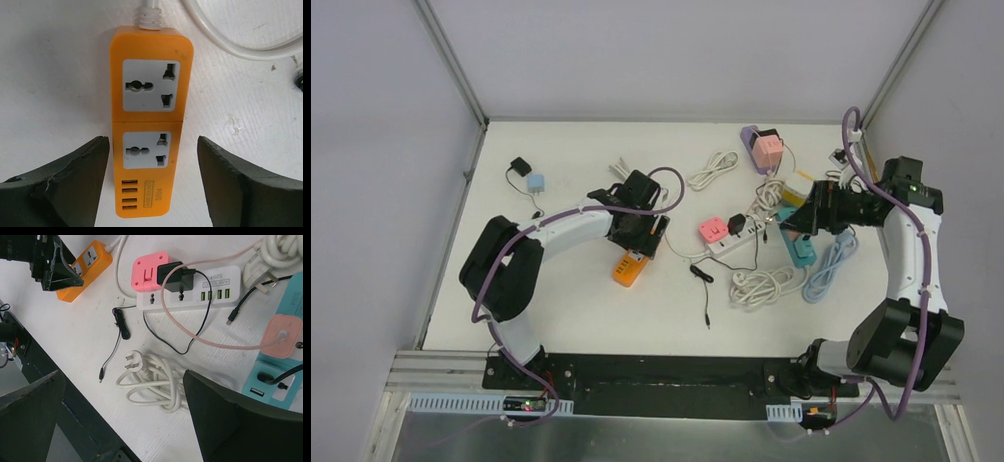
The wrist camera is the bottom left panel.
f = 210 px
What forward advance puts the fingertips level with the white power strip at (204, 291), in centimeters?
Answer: 16.1 cm
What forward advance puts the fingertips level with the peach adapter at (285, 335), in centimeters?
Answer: 4.5 cm
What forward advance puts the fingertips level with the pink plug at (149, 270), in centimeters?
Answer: 21.6 cm
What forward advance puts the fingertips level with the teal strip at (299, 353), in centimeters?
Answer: 5.7 cm
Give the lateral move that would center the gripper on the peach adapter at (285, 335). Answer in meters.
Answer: right: 0.144 m
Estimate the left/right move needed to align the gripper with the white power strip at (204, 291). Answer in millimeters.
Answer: right: 110 mm
